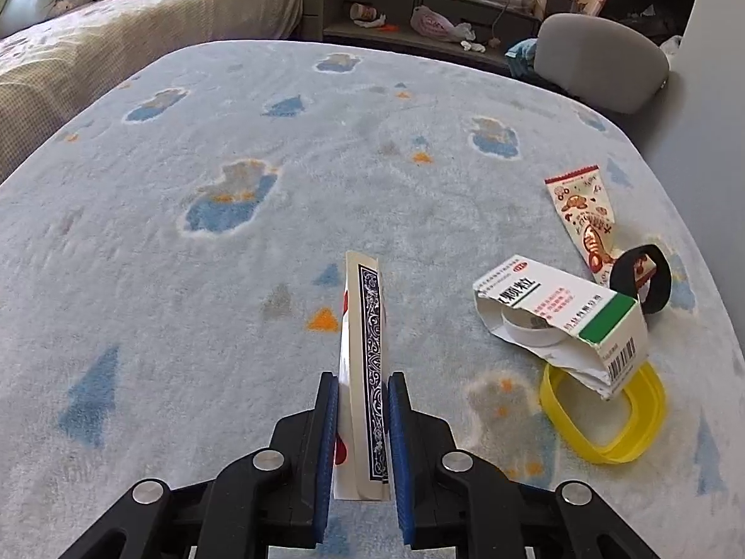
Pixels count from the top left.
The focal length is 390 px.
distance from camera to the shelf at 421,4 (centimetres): 114.7
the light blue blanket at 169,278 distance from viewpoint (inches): 7.7
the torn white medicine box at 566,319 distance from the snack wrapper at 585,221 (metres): 0.130
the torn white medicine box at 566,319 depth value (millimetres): 147
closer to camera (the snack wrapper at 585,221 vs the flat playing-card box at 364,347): flat playing-card box
